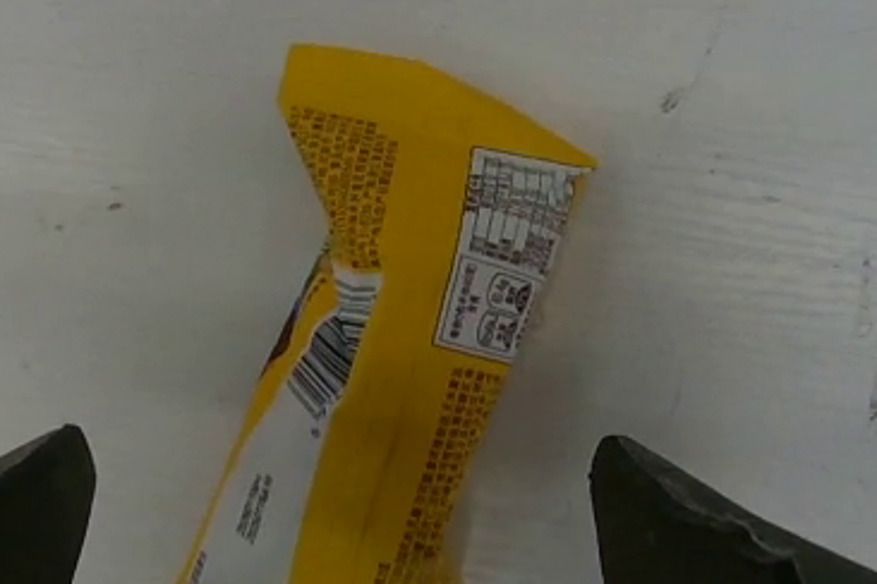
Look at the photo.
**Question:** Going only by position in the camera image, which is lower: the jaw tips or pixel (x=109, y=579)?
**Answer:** pixel (x=109, y=579)

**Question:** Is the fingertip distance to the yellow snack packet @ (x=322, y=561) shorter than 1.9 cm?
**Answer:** no

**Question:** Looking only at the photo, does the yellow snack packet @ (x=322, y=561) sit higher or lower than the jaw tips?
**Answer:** lower

